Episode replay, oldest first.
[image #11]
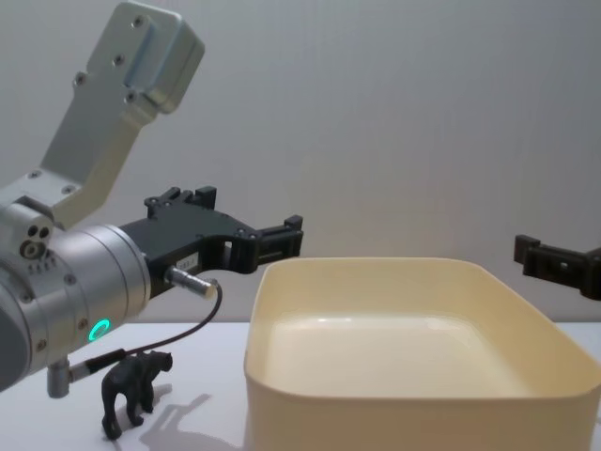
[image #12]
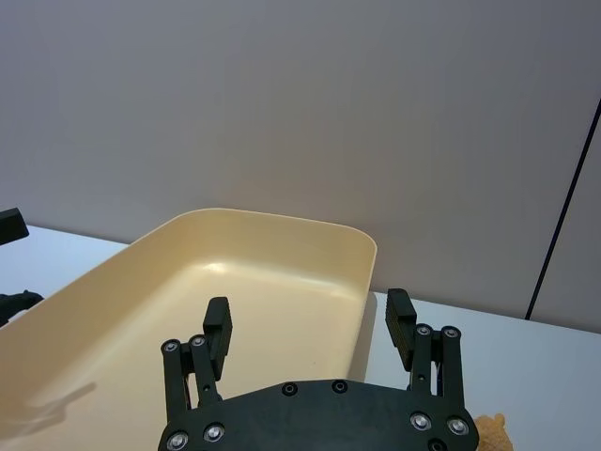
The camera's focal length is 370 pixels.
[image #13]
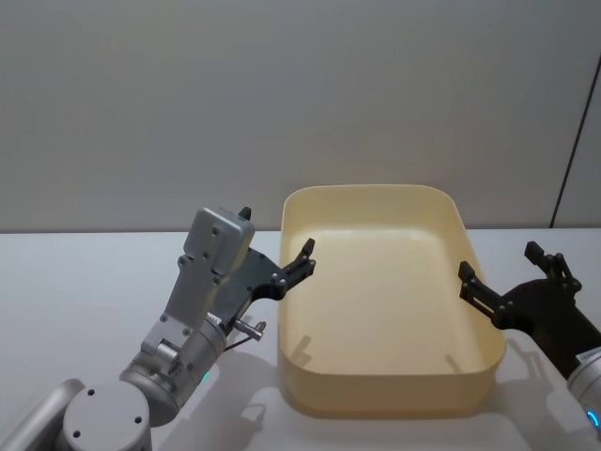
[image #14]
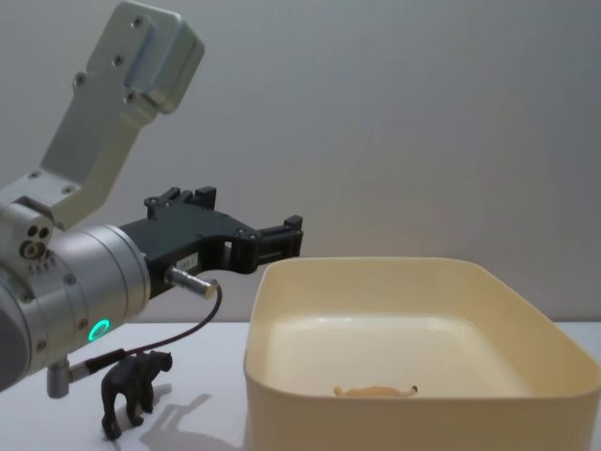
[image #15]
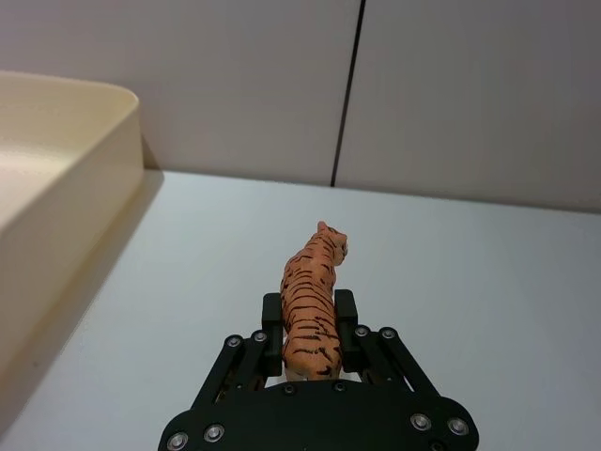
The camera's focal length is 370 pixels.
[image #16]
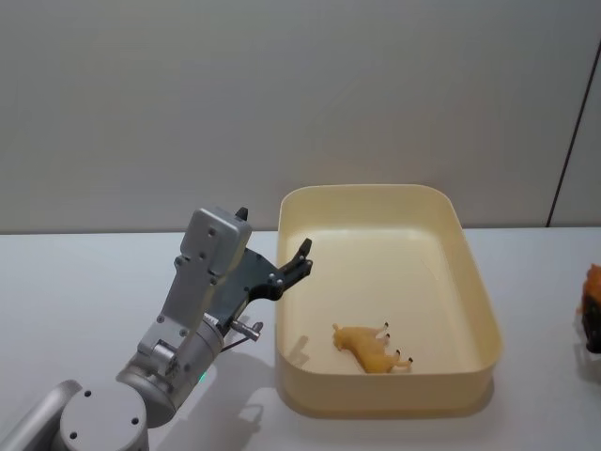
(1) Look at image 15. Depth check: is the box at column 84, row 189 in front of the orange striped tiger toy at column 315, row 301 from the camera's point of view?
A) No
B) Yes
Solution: A
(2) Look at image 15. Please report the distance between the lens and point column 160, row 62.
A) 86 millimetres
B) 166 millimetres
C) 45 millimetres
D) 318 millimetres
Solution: D
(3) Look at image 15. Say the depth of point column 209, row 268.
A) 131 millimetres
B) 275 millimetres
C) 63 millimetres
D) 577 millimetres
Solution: B
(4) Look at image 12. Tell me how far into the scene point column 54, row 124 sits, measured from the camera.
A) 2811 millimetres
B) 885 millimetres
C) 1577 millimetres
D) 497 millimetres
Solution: D
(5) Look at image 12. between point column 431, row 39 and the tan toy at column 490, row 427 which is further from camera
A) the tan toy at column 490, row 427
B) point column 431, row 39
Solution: B
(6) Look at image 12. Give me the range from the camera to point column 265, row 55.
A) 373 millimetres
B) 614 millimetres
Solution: A
